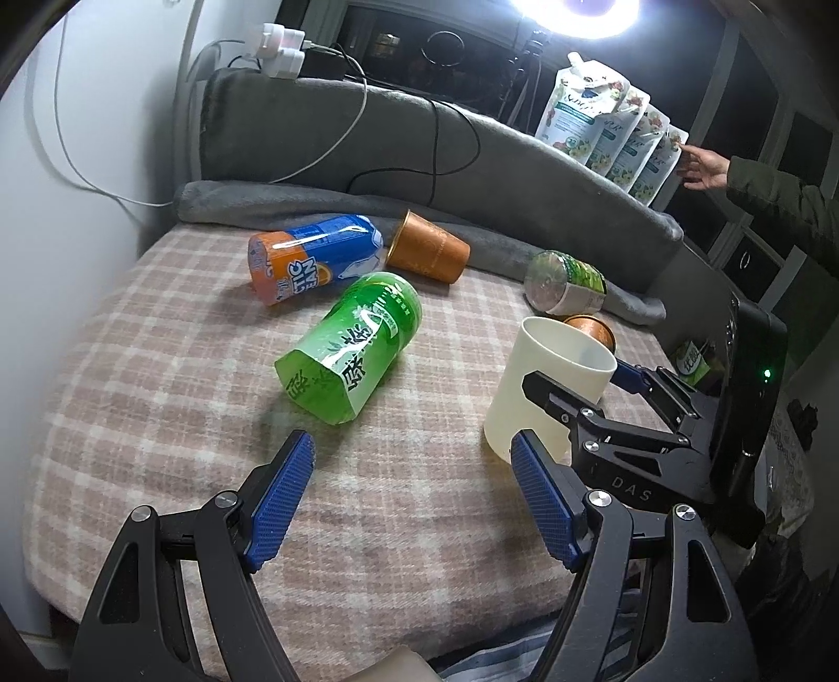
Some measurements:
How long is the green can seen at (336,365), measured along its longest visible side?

Somewhere around 4.7 inches.

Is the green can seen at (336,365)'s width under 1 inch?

Nope

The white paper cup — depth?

Looks like 7.8 inches.

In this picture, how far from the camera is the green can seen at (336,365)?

I'd say 6.9 inches.

